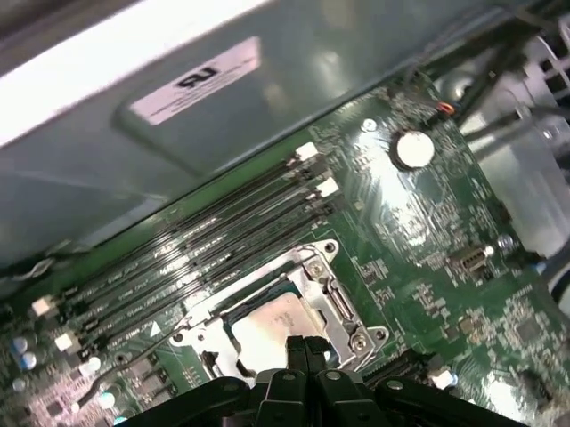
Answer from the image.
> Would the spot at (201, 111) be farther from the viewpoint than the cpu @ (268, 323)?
no
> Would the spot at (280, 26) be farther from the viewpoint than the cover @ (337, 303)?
no
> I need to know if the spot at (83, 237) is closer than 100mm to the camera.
no
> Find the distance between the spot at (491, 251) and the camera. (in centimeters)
18.5
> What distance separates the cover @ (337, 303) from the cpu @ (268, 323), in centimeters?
3.8
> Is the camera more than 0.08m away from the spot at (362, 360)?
yes
